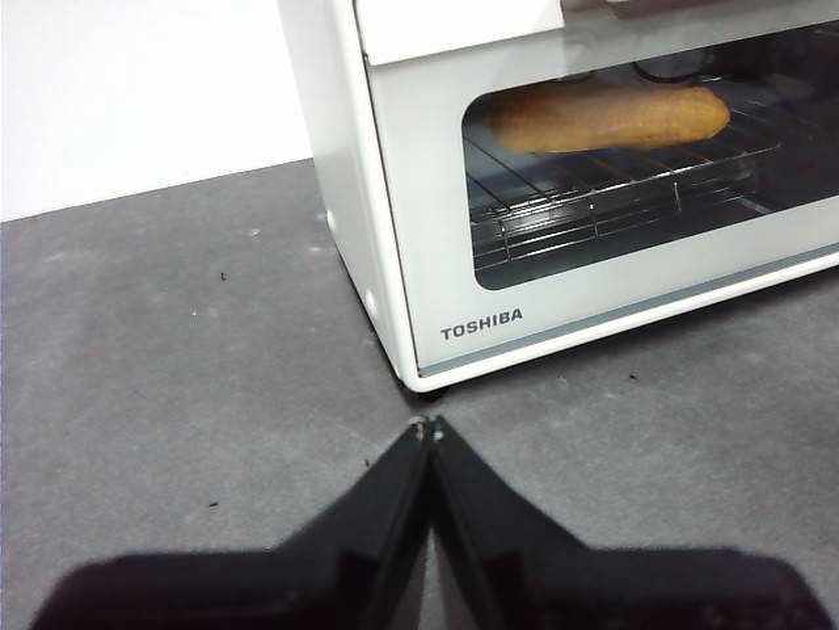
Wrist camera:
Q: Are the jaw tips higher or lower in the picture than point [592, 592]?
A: higher
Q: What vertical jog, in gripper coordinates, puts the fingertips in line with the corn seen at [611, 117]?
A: up by 5.9 cm
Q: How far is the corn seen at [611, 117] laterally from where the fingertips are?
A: right by 9.2 cm
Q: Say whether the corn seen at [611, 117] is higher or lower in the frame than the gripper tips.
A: higher
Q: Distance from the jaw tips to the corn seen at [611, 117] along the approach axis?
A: 21.6 cm
